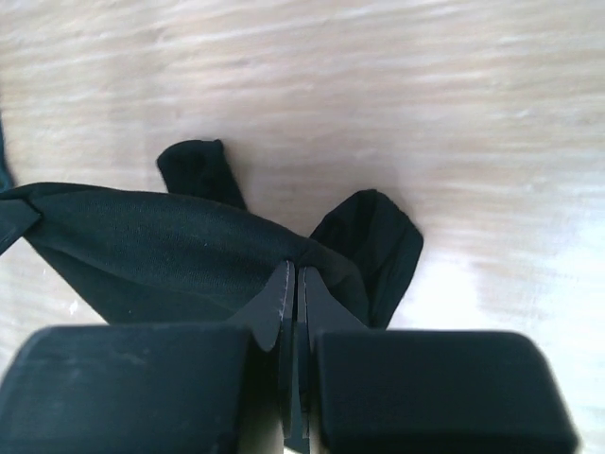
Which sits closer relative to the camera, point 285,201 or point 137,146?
point 285,201

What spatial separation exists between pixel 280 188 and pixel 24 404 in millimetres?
254

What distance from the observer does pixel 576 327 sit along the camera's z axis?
0.689 feet

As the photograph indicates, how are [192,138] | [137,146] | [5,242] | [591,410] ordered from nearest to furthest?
[5,242], [591,410], [192,138], [137,146]

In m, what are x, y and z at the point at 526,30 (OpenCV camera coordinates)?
(0.121, -0.106, 0.199)

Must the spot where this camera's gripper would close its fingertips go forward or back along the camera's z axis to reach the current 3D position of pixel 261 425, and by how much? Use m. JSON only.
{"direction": "back", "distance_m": 0.092}

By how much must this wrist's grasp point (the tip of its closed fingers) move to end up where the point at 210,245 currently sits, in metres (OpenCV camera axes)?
(-0.040, -0.009, 0.020)

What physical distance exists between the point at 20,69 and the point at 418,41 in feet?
1.377

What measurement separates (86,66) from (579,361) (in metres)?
0.457

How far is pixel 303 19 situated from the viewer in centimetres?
25.2

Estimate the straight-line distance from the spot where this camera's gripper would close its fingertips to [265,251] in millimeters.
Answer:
17

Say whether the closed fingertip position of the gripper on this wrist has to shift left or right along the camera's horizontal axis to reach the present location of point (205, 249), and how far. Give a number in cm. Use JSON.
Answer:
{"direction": "left", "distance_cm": 4.3}

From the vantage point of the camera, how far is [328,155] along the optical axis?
0.260 m

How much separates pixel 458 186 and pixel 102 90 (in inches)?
12.89

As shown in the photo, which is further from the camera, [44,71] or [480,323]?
[44,71]

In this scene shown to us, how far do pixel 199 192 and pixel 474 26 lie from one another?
0.219 meters

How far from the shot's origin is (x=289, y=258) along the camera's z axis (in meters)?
0.149

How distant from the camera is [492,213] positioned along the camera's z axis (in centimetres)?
22.0

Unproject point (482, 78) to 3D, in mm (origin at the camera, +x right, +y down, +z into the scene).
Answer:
(103, -85, 211)

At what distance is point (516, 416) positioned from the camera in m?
0.029

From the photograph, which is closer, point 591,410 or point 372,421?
point 372,421

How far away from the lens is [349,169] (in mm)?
255

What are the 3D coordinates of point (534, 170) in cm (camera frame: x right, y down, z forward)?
(13.0, -3.1, 20.7)

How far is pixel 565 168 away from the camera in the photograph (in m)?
0.201

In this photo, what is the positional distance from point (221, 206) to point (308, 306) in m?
0.095

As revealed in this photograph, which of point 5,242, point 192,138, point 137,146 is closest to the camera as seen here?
point 5,242

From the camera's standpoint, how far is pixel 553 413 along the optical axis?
3.0 cm
